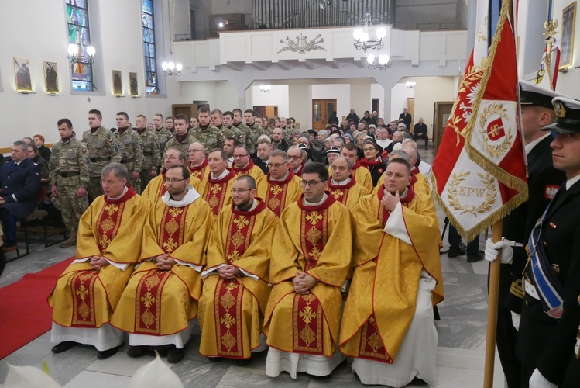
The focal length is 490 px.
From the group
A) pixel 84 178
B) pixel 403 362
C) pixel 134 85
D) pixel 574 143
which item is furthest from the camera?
pixel 134 85

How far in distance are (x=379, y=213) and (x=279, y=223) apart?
932mm

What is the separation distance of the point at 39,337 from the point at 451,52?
17.3 m

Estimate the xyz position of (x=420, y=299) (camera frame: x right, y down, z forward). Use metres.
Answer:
(1.09, 0.88, 4.08)

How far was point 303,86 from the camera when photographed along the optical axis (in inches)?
1062

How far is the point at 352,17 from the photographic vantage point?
2150cm

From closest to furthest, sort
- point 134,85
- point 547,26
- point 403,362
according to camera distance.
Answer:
point 403,362 → point 547,26 → point 134,85

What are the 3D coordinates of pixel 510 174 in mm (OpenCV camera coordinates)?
(1247, -112, 2771)

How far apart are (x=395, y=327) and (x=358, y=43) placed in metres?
11.9

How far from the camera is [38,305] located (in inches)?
225

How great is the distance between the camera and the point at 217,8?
25234mm

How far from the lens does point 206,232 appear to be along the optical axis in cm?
486

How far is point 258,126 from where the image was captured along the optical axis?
40.0 ft

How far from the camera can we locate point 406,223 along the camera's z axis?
4.14 m

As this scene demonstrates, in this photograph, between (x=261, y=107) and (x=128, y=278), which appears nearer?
(x=128, y=278)

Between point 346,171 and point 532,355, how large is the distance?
3.67 metres

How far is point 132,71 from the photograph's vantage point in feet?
60.6

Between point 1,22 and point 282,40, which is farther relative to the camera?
point 282,40

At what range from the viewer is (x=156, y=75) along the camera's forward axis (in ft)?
68.1

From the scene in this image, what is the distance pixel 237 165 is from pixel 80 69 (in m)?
11.5

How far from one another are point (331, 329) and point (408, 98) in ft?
87.5

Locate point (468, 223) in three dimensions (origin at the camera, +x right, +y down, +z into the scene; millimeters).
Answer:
(1096, 178, 3006)

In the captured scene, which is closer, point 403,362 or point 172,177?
point 403,362
